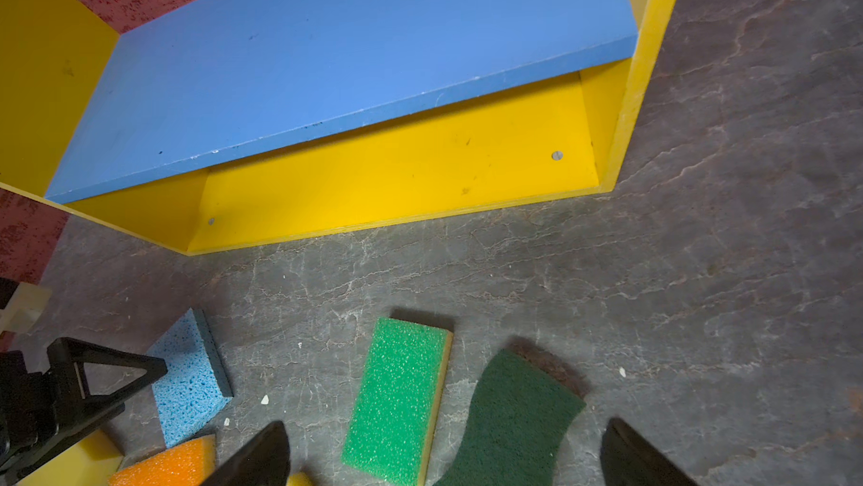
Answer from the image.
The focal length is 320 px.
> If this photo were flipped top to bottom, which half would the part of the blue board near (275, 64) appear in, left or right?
Left
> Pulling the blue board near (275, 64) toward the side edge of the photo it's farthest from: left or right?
Right
